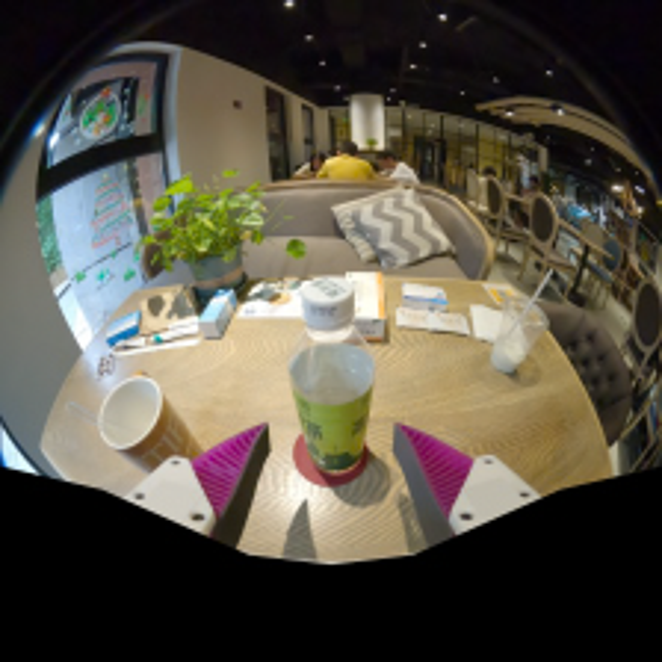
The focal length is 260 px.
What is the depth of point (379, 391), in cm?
35.5
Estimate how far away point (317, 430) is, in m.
0.19
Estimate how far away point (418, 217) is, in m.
1.14
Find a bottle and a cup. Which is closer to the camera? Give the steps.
Bottle: at (332, 367), depth ≈ 15.6 cm
Cup: at (515, 338), depth ≈ 32.0 cm
Comparison: 15.6 < 32.0
Closer to the camera: bottle
